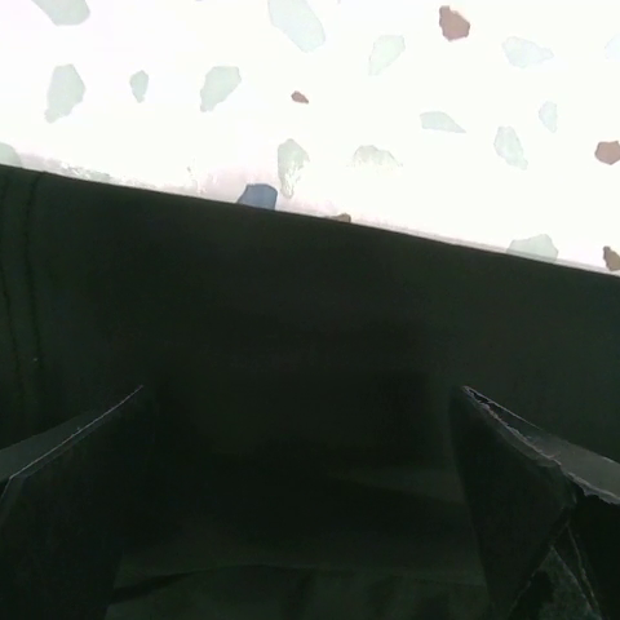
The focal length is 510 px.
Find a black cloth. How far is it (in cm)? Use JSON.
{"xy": [304, 345], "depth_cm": 16.0}
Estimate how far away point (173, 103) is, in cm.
14.6
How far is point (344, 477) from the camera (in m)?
0.166
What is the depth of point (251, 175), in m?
0.152
